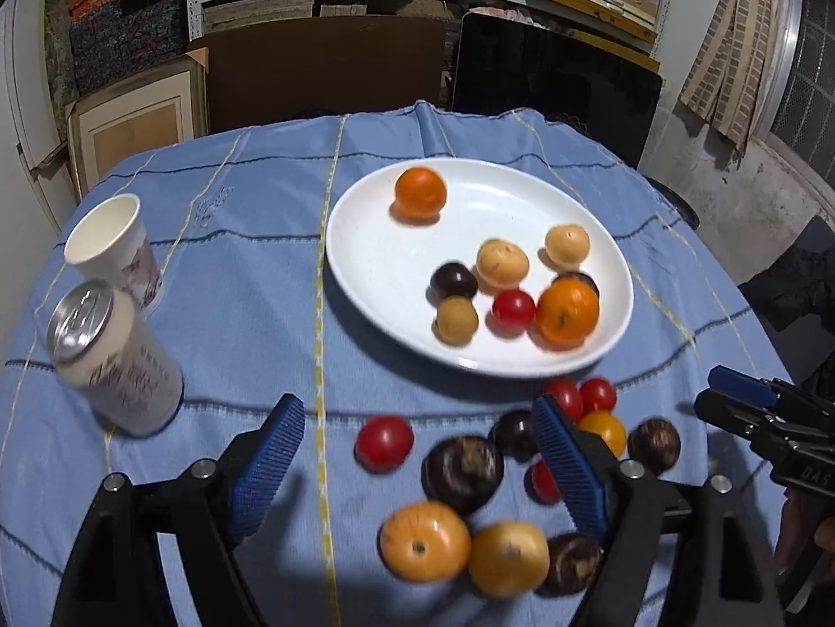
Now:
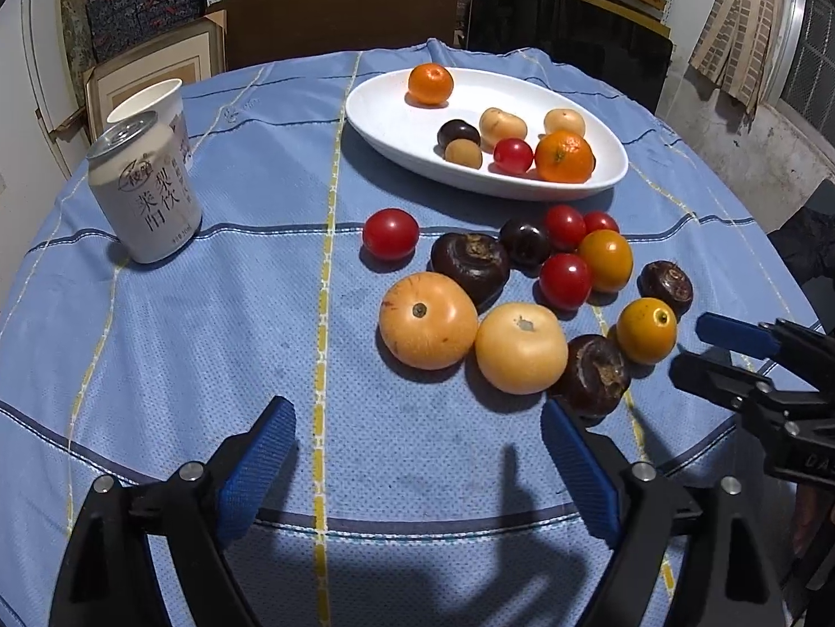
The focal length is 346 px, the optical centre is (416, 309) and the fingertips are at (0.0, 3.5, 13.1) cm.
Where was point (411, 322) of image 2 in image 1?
[411, 558]
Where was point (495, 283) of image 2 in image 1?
[489, 496]
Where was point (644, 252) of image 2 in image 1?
[637, 402]
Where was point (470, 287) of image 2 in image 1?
[465, 505]
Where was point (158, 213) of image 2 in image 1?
[138, 403]
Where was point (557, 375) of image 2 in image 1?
[538, 583]
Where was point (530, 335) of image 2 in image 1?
[517, 563]
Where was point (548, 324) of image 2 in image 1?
[535, 549]
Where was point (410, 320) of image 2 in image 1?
[410, 556]
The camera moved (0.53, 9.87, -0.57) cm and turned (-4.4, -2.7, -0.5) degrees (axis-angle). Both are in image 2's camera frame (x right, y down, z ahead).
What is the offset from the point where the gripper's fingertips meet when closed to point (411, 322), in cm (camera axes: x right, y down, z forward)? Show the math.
Match in image 1: (411, 558)
Lens distortion: too large to triangulate
Estimated depth ≈ 14.3 cm
Right of the camera = (x - centre x) · depth / focal length = (411 - 416) · 14.3 / 346 = -0.2 cm
Down from the camera = (y - centre y) · depth / focal length = (322 - 309) · 14.3 / 346 = 0.5 cm
From the fingertips = (right, down, depth) - fingertips = (-0.2, 0.5, 14.3) - (0.0, 3.5, 13.1) = (-0.2, -3.0, 1.2) cm
Between the fingers? no
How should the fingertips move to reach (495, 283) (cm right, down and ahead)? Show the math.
Match in image 1: (489, 496)
Lens distortion: too large to triangulate
Estimated depth ≈ 16.9 cm
Right of the camera = (x - centre x) · depth / focal length = (495 - 416) · 16.9 / 346 = 3.9 cm
Down from the camera = (y - centre y) · depth / focal length = (283 - 309) · 16.9 / 346 = -1.3 cm
From the fingertips = (right, down, depth) - fingertips = (3.9, -1.3, 16.9) - (0.0, 3.5, 13.1) = (3.9, -4.8, 3.8) cm
Between the fingers? no
